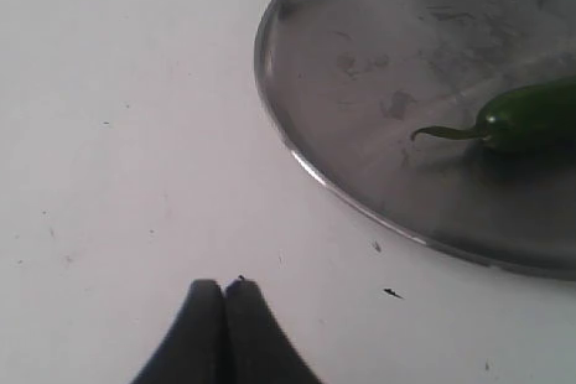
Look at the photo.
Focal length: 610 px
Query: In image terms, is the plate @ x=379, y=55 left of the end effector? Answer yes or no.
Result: no
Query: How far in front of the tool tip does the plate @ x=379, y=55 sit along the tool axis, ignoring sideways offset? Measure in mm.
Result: Roughly 228 mm ahead of the tips.
